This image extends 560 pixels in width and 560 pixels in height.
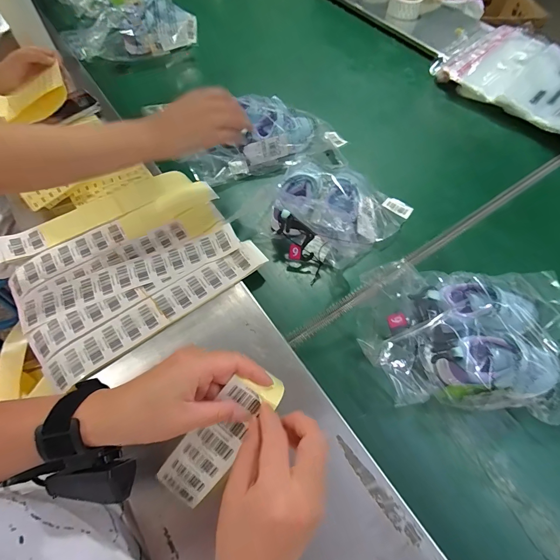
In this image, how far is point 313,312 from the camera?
47.7 cm

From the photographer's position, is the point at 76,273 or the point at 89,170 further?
the point at 76,273

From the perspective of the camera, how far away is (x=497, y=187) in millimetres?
688

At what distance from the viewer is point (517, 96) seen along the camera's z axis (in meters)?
0.681

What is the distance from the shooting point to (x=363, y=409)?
16.21 inches

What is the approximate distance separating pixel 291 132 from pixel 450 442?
558 mm

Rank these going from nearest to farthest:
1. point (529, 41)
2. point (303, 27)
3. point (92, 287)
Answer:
point (92, 287) < point (529, 41) < point (303, 27)

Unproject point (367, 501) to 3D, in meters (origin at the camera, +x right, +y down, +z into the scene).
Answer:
(0.095, 0.240, 0.345)

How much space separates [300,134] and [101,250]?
1.353 ft

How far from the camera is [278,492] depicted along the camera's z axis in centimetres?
23.2

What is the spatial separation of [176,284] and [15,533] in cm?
28.9

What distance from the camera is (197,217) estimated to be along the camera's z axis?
1.700ft

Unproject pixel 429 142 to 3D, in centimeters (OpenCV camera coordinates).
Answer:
(33.9, -31.2, 72.7)

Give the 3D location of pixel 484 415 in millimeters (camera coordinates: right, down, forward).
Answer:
(264, 175, 413)

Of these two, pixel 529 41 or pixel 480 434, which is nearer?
pixel 480 434

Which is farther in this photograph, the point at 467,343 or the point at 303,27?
the point at 303,27

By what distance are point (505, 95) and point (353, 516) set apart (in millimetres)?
834

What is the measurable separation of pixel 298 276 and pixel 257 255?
73 mm

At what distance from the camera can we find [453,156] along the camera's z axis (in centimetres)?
71.5

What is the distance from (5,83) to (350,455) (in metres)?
0.904

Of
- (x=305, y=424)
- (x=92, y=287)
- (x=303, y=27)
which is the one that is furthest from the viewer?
(x=303, y=27)

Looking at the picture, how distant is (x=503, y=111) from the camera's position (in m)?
0.708

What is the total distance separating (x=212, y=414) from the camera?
280mm
